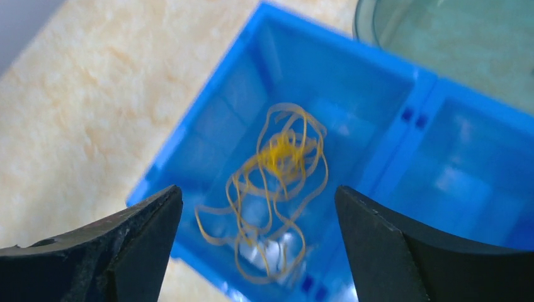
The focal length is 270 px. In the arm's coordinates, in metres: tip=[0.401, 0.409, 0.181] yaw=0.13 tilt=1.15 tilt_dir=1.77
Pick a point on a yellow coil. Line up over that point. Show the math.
Yellow coil: pixel (288, 156)
Spot straight below the gripper: (285, 209)
Offset right in the image ≈ 0.004 m
Offset up in the image ≈ 0.057 m
Image right, in the arm's axes = (cos(yaw), sin(yaw)) = (cos(0.13), sin(0.13)) = (0.992, 0.130)
Image up, in the arm's axes = (-sin(yaw), cos(yaw)) = (-0.130, 0.992)
Move = offset right × image right + offset up × image up = 0.004 × (0.992, 0.130) + 0.057 × (-0.130, 0.992) = (-0.003, 0.057) m
New position = tip + move = (0.401, 0.409) + (-0.003, 0.057) = (0.398, 0.466) m
Distance to move = √((-0.003)² + 0.057²) = 0.057 m
Lined up already (within 0.02 m)? 0.057 ≥ 0.02, so no
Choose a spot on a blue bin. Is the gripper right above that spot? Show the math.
Blue bin: pixel (291, 63)
Spot straight below the gripper: (285, 209)
Offset right in the image ≈ 0.014 m
Offset up in the image ≈ 0.141 m
Image right, in the arm's axes = (cos(yaw), sin(yaw)) = (cos(0.13), sin(0.13)) = (0.992, 0.130)
Image up, in the arm's axes = (-sin(yaw), cos(yaw)) = (-0.130, 0.992)
Move = offset right × image right + offset up × image up = 0.014 × (0.992, 0.130) + 0.141 × (-0.130, 0.992) = (-0.004, 0.142) m
New position = tip + move = (0.401, 0.409) + (-0.004, 0.142) = (0.397, 0.551) m
Distance to move = √((-0.004)² + 0.142²) = 0.142 m
Lined up (within 0.02 m)? 0.142 ≥ 0.02, so no
